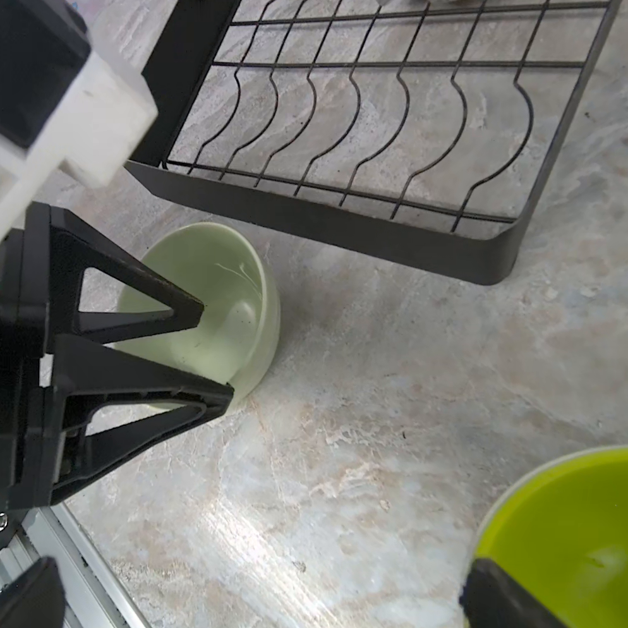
Q1. If the goal is to get the aluminium rail at (95, 592) nearer the photo's vertical midline, should I tap its right or left side?
(1) left
(2) right
A1. (1)

Q2. Is the aluminium rail at (95, 592) closer to the left or right edge of the photo?
(1) right
(2) left
A2. (2)

